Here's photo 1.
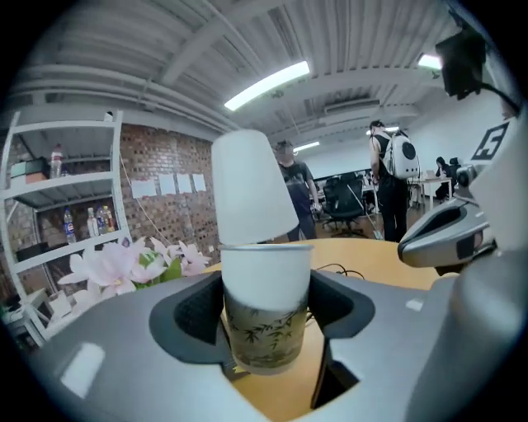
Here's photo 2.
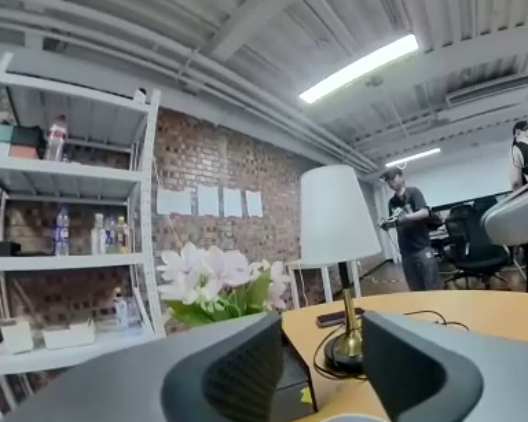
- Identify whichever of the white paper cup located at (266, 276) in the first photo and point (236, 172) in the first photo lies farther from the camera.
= point (236, 172) in the first photo
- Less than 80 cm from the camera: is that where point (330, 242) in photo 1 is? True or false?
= True
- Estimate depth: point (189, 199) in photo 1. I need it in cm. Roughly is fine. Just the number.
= 172
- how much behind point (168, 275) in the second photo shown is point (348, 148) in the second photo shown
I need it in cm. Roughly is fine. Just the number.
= 313
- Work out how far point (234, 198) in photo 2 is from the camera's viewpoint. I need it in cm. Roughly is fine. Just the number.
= 222
